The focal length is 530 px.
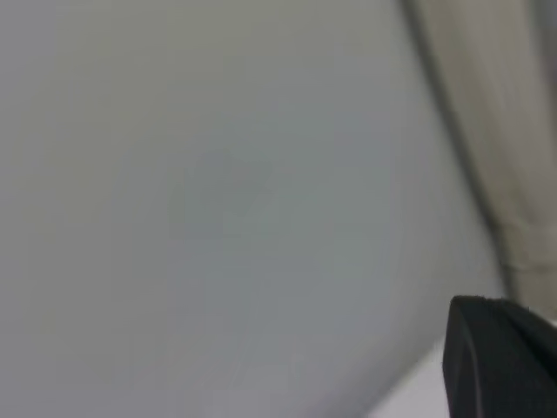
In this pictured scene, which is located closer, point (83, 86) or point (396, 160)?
point (83, 86)

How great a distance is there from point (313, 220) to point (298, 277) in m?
0.100

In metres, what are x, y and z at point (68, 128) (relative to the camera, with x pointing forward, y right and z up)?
(0.646, -0.259, 0.104)

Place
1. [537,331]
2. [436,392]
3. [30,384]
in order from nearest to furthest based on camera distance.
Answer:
1. [537,331]
2. [30,384]
3. [436,392]

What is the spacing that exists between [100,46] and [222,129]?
19.8cm

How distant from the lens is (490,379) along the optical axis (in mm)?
86

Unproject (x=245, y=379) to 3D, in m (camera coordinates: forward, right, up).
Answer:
(0.823, -0.059, -0.252)

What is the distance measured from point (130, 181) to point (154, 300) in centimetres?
16.3

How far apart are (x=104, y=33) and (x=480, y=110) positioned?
0.849 m

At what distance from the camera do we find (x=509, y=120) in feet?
3.947

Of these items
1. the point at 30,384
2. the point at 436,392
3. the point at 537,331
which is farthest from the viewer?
the point at 436,392

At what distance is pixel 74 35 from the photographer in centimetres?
65.3

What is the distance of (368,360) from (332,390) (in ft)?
0.327

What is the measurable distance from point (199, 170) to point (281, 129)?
169mm

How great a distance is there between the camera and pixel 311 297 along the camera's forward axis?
907mm

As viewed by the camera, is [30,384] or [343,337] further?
[343,337]

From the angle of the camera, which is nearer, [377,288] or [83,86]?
[83,86]

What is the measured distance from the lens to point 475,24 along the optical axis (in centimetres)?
109.1

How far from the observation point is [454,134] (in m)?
1.196

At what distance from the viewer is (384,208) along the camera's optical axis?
40.62 inches

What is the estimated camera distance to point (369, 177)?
1.001m

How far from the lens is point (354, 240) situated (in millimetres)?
977

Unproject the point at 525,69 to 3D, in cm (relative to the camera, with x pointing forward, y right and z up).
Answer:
(112.8, 50.4, 30.6)
